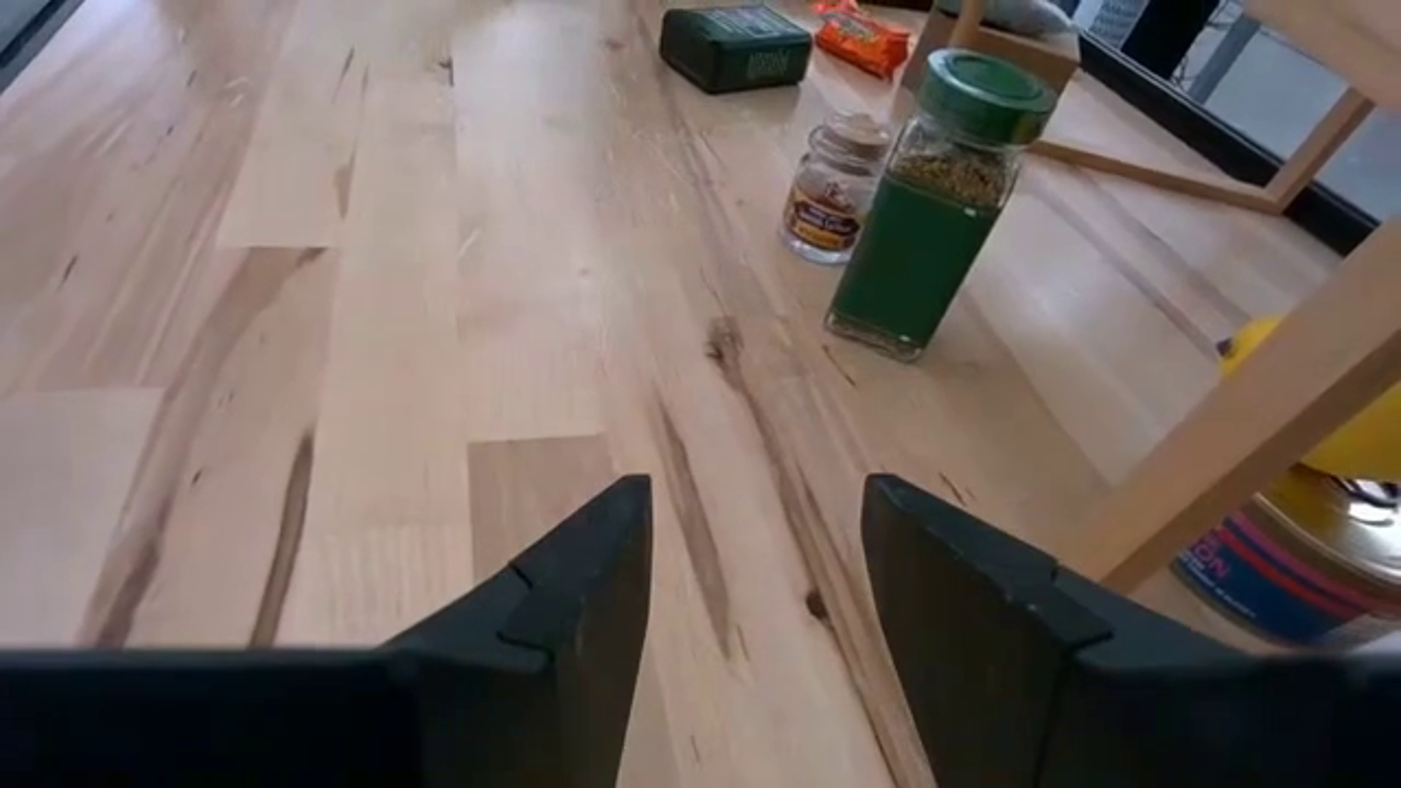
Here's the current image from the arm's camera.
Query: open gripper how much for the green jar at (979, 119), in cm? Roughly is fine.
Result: About 4 centimetres across.
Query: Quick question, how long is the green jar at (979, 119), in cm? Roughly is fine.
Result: About 11 centimetres.
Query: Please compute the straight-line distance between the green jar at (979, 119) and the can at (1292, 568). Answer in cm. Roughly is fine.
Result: That's roughly 16 centimetres.
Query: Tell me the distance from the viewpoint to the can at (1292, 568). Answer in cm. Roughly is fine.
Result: Somewhere near 21 centimetres.
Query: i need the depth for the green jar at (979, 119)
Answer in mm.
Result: Around 224 millimetres.
